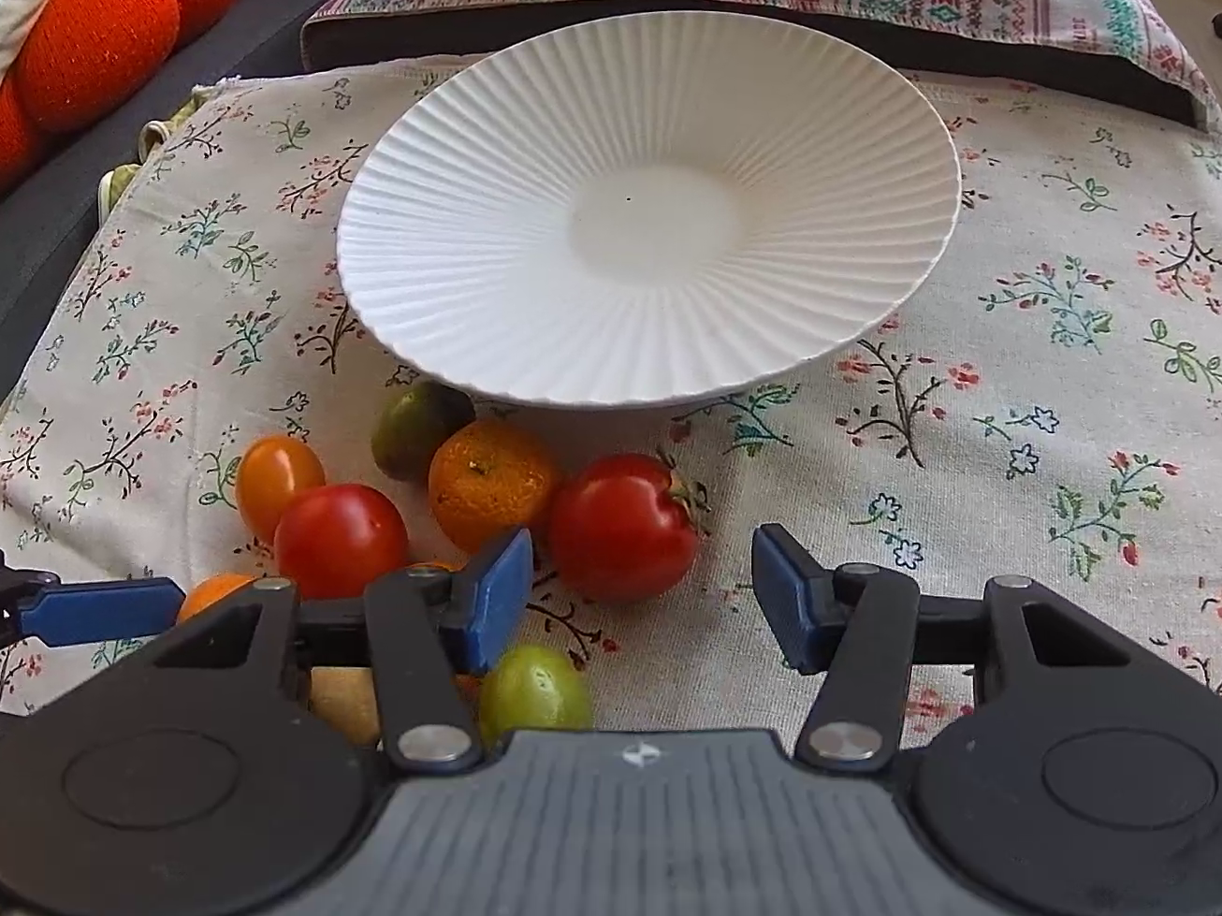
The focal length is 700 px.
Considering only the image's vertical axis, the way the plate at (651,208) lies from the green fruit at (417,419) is up.
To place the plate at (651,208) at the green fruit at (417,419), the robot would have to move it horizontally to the left in the image.
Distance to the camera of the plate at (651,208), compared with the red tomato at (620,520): farther.
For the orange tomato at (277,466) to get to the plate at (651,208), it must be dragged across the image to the right.
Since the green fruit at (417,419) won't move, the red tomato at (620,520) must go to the left in the image to meet it.
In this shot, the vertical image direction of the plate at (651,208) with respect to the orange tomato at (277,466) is up.
